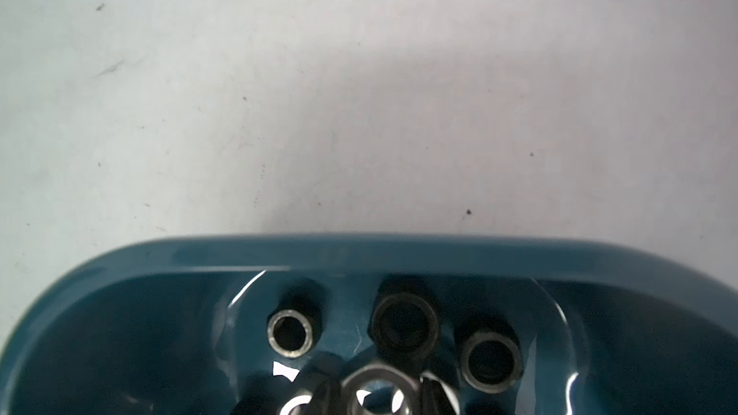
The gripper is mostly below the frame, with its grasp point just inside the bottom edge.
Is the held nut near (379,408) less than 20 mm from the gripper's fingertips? yes
